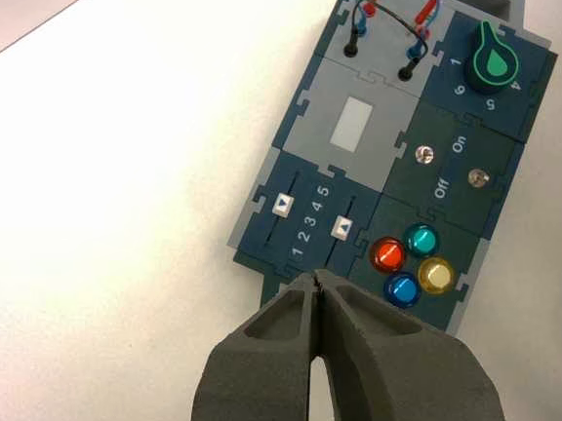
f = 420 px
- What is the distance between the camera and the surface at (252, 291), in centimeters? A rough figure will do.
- About 45 centimeters.
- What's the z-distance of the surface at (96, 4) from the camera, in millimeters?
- The surface at (96, 4) sits about 485 millimeters away.
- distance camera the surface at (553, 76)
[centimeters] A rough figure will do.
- Around 49 centimeters.
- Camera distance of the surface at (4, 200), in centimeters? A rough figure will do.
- It's about 46 centimeters away.
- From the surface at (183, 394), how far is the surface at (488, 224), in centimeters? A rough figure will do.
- Looks like 35 centimeters.
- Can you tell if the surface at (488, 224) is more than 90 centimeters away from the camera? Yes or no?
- No
